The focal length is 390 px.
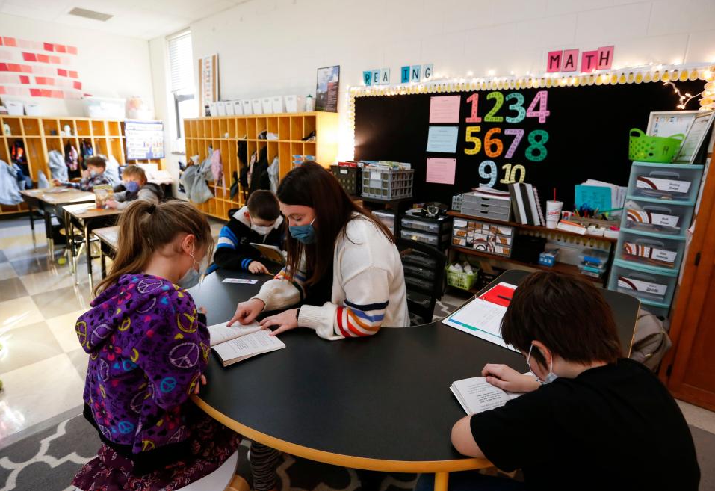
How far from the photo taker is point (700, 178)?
7.05ft

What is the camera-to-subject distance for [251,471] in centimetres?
163

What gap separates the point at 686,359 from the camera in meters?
2.10

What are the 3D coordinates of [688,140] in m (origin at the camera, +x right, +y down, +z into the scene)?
(1.88, -0.60, 2.23)

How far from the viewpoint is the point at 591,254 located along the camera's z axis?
9.36 feet

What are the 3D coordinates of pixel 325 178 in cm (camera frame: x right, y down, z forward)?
(-12, -24, 141)

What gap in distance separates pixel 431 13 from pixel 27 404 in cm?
391

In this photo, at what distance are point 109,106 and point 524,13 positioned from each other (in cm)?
676

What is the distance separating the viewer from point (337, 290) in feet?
4.76

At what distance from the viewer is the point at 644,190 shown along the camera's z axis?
228 cm

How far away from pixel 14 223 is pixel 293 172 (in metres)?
6.72

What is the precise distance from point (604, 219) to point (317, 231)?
2.24 meters

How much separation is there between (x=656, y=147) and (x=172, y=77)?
290 inches

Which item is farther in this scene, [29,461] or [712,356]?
[712,356]

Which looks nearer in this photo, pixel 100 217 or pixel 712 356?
pixel 712 356

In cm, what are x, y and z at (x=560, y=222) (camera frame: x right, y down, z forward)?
(145, -16, 279)

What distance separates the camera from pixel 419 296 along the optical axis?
113 inches

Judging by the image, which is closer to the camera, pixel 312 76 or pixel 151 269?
pixel 151 269

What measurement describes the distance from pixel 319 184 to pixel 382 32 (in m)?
2.97

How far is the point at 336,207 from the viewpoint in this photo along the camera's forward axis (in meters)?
1.42

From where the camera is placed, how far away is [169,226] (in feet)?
3.69

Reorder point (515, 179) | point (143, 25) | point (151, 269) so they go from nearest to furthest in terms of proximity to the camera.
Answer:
point (151, 269)
point (515, 179)
point (143, 25)

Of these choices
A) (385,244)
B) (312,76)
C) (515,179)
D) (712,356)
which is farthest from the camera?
(312,76)
